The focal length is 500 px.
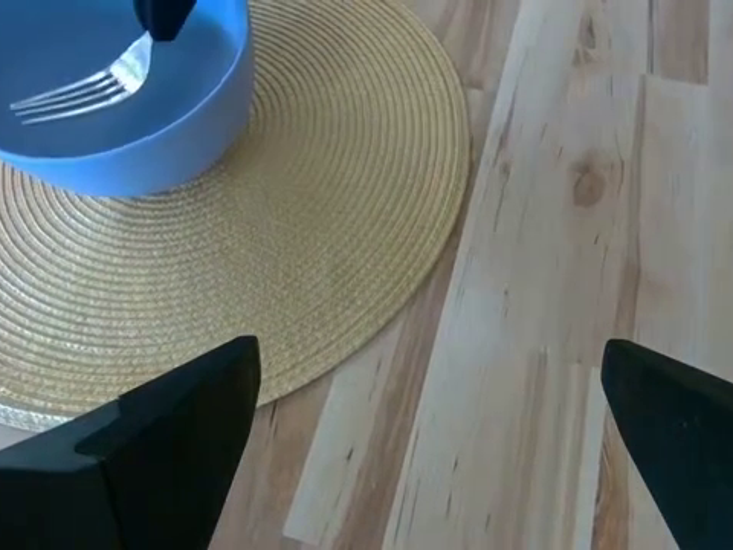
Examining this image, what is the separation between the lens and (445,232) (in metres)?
0.283

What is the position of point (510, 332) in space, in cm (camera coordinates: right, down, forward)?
(7.6, 3.0, 25.7)

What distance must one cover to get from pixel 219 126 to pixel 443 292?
144 mm

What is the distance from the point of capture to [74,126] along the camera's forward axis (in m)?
0.300

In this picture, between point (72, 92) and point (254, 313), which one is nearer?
point (254, 313)

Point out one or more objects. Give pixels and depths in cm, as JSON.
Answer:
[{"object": "fork", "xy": [78, 93], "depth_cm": 30.3}]

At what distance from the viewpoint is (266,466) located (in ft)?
0.769

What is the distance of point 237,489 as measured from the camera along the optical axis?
0.231 m

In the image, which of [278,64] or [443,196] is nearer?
[443,196]

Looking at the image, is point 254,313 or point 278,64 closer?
point 254,313

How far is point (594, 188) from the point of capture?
0.293m

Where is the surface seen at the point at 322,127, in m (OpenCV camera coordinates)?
(-0.027, -0.095, 0.322)

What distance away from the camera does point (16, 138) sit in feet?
0.875

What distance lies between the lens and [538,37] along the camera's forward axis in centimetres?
35.2

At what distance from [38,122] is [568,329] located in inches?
12.28

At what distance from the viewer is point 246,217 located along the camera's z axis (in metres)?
0.294

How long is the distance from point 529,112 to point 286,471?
0.860ft

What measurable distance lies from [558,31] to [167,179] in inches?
11.46
